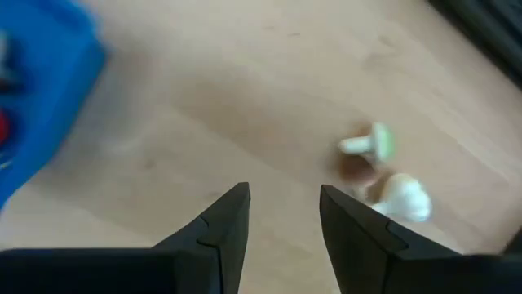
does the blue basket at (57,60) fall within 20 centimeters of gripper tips yes
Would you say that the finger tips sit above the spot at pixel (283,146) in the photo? no
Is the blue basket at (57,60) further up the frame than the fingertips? yes
